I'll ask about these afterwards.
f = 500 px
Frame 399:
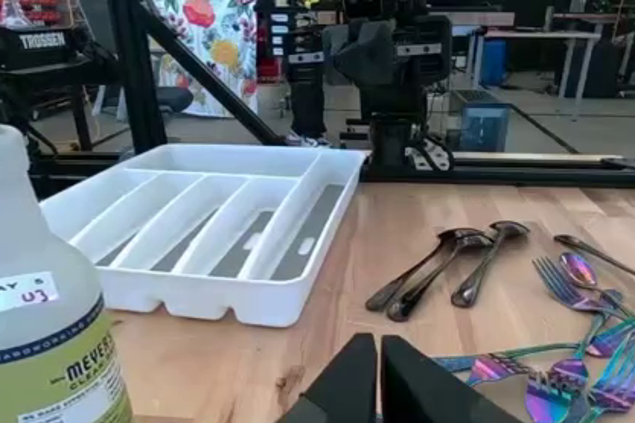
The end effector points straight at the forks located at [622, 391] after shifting 0.17 m to the right and 0.12 m down.
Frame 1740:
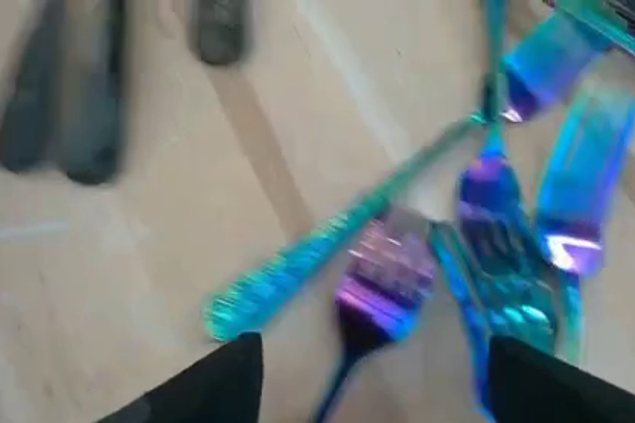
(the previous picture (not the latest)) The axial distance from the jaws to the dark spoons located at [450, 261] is 0.36 m.
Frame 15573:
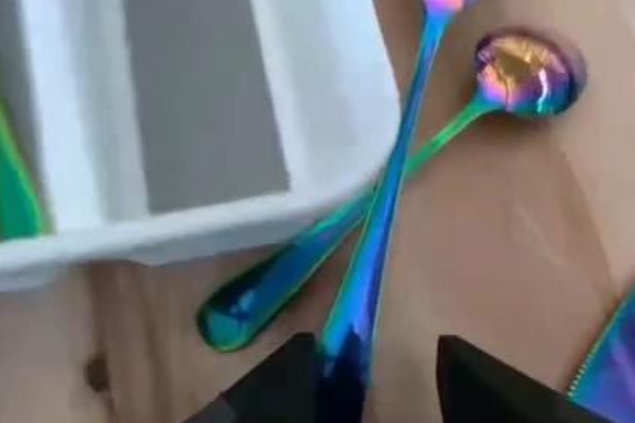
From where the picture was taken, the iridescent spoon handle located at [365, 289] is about 0.12 m away.
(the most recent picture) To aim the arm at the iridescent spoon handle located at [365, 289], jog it 0.00 m to the left and 0.01 m up.
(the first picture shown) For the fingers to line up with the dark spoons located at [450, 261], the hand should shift 0.10 m to the right.
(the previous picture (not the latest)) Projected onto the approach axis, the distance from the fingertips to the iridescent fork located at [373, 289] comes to 0.04 m.
